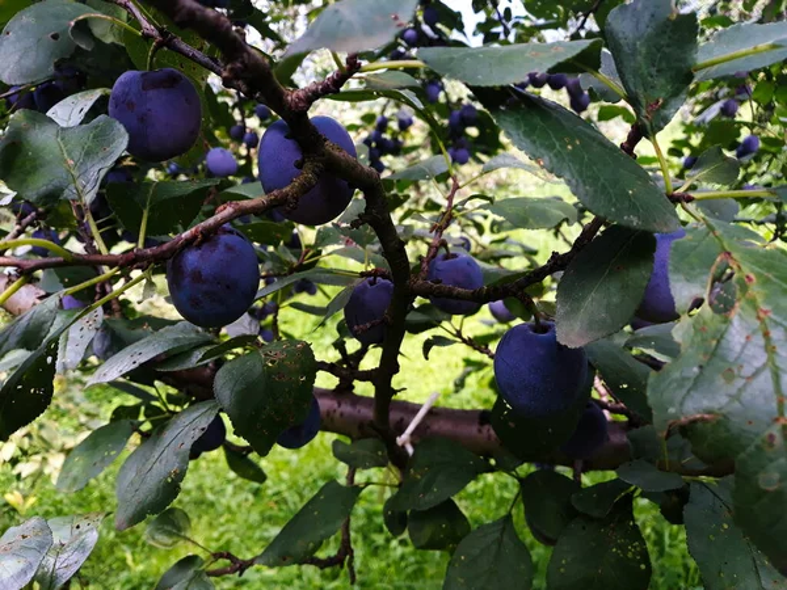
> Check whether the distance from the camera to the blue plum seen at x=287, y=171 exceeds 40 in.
no
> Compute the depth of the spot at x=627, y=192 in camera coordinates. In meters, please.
around 0.324 m
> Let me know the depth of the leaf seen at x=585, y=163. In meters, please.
around 0.330 m
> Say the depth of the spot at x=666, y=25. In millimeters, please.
around 343 mm
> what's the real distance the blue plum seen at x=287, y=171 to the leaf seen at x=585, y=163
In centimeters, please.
around 11.6 cm
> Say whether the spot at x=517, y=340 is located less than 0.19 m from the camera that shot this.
no
